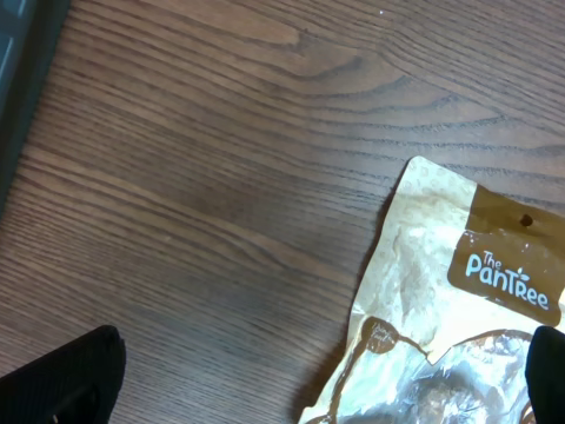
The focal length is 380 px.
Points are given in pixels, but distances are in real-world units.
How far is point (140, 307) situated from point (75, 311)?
0.135 feet

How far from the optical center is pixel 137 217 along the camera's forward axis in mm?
245

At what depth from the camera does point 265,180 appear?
0.773ft

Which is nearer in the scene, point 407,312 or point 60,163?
point 407,312

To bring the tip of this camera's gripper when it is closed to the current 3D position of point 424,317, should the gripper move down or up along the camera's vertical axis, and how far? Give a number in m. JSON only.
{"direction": "down", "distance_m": 0.026}

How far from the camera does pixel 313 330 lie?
0.240m

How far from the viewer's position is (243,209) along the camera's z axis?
0.782 ft

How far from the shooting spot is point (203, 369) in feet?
0.817

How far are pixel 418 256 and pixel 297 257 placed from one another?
73 mm

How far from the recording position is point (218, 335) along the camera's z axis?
246 millimetres

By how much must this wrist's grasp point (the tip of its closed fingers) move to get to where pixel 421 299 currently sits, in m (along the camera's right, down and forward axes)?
(0.071, 0.016, 0.115)

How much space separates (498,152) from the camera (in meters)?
0.222

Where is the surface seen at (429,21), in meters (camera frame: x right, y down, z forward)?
(0.087, -0.113, 0.219)

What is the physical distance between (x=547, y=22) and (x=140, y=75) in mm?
247

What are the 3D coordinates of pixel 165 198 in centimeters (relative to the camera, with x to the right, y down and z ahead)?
(-7.1, -0.8, 24.2)

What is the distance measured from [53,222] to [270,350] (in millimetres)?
156

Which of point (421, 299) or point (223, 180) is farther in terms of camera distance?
point (223, 180)

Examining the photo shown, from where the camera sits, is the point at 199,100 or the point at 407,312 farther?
the point at 199,100

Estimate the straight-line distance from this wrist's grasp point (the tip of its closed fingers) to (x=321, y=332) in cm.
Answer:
15.2

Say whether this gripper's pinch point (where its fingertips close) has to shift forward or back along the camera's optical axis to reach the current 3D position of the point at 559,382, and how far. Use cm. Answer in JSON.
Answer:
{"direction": "back", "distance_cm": 2.4}

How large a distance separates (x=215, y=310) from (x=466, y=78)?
21.0 cm

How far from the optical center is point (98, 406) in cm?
8.9

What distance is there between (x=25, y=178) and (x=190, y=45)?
130mm

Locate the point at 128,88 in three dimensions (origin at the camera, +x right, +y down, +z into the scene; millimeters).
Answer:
(-92, -74, 239)

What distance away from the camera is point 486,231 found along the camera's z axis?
0.209 metres
